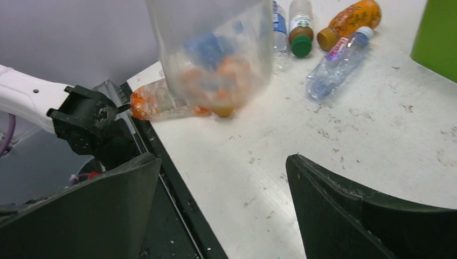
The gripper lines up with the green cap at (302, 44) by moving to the right.
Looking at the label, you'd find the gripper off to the left in this shot.
